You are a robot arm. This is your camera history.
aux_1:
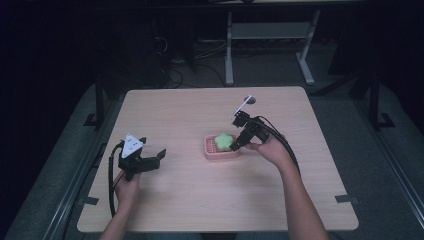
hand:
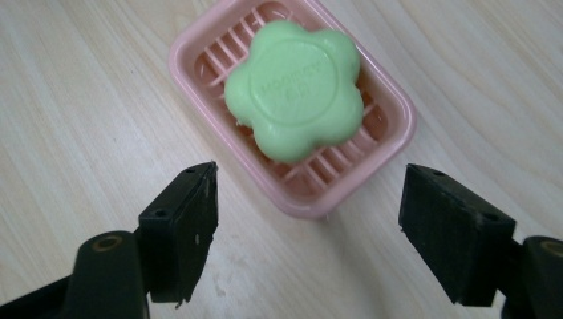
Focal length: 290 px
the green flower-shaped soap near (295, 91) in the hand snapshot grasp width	6 centimetres
